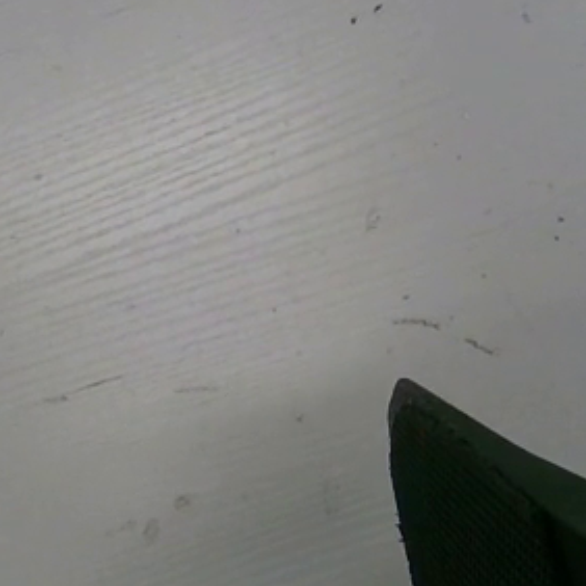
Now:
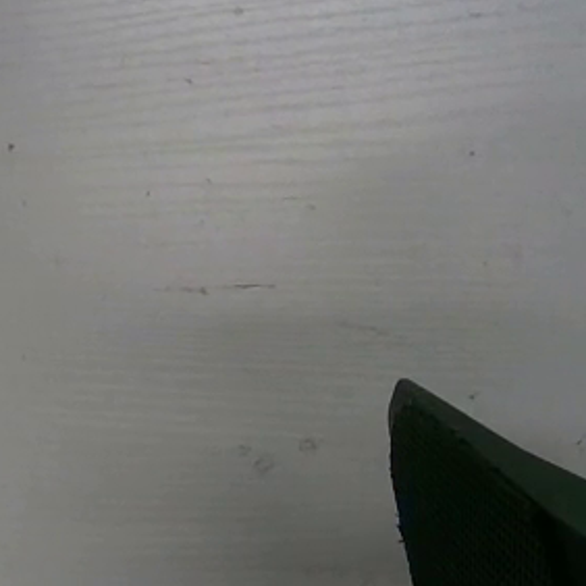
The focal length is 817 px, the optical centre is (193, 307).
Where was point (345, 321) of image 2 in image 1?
[182, 387]
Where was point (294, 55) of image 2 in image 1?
[86, 196]
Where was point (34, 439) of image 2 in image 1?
out of view
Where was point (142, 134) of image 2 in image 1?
out of view
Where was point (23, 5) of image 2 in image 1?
out of view
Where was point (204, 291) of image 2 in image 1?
[65, 398]
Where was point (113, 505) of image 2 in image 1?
out of view
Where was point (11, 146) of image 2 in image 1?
out of view
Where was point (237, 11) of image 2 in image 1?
[37, 177]
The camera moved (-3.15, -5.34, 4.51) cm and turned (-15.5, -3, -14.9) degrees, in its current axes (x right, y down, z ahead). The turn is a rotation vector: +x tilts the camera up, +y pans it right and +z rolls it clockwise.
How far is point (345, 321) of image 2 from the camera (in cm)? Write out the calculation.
In image 1: (182, 387)
Lens distortion: small
Corrected for the turn = (182, 387) rotated by (15.5, 3, 14.9) degrees = (233, 167)
Shift in y = 167 - 321 = -154 px
Pixels from centre = 167 - 307 = -140 px
Depth = (focal length · move down - pixels from centre · move ahead) / shift = (817 · (-5.34) - (-140) · 4.51) / (-154) = (-4362.78 - (-631.4)) / (-154) = -3731.38 / (-154) = 24.2 cm
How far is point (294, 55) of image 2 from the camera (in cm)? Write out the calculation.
In image 1: (86, 196)
Lens distortion: small
Corrected for the turn = (86, 196) rotated by (15.5, 3, 14.9) degrees = (187, -61)
Shift in y = -61 - 55 = -116 px
Pixels from centre = -61 - 307 = -368 px
Depth = (focal length · move down - pixels from centre · move ahead) / shift = (817 · (-5.34) - (-368) · 4.51) / (-116) = (-4362.78 - (-1659.68)) / (-116) = -2703.1 / (-116) = 23.3 cm
